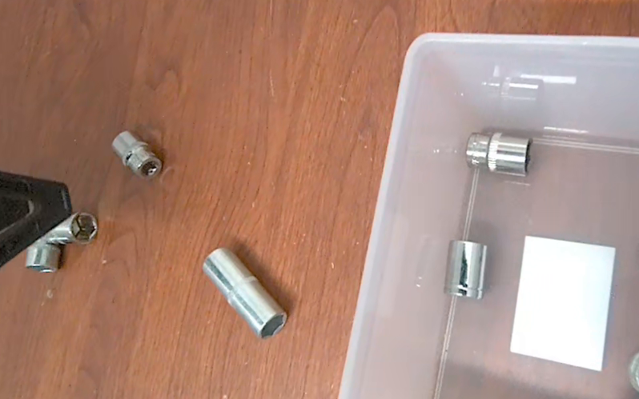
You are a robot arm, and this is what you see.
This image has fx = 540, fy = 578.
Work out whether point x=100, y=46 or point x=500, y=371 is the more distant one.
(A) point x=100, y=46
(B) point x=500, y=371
A

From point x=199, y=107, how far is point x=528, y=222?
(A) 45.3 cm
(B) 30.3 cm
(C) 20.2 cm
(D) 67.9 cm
C

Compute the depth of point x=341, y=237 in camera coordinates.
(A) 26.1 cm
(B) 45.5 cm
A

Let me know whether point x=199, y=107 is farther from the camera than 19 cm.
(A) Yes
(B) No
A

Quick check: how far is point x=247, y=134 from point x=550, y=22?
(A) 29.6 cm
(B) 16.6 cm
B

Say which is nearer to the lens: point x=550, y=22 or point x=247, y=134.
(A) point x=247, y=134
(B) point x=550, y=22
B

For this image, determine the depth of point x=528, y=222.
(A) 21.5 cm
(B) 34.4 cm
A

